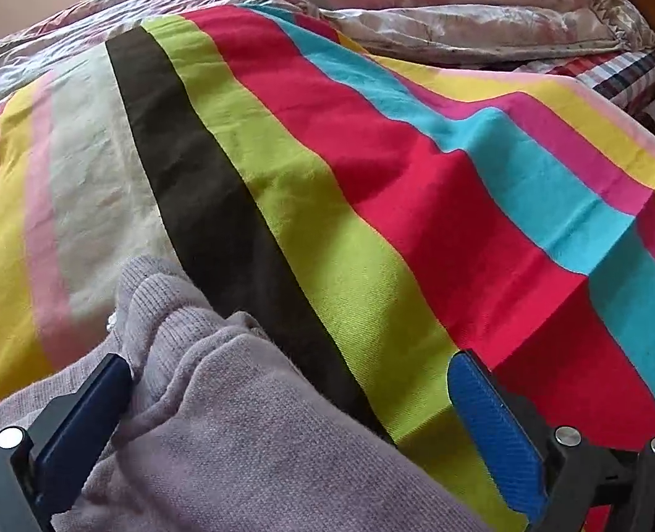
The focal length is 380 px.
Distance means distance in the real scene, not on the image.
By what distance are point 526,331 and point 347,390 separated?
78 mm

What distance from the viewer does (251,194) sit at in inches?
7.14

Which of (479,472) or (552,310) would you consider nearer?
(479,472)

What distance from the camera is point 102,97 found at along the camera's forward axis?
0.742ft

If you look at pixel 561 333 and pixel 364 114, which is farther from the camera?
pixel 364 114

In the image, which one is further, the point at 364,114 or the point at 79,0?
the point at 79,0

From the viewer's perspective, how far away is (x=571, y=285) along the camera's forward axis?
149 millimetres

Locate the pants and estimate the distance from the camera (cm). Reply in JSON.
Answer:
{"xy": [240, 490], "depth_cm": 7.6}

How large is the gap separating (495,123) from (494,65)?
1.653 feet

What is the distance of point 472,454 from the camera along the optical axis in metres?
0.122

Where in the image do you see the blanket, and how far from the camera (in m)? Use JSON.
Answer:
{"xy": [351, 164], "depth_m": 0.198}

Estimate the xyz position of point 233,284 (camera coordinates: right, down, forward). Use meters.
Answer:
(-0.040, 0.008, 0.161)

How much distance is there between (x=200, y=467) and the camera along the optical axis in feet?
0.263

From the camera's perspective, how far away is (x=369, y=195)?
19.2 centimetres

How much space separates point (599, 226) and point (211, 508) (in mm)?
211

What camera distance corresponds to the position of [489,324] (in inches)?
5.85

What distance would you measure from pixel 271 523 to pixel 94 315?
0.130m

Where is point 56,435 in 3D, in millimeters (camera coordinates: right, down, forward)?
(-59, 39, 63)

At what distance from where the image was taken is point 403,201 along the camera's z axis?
18.1 centimetres
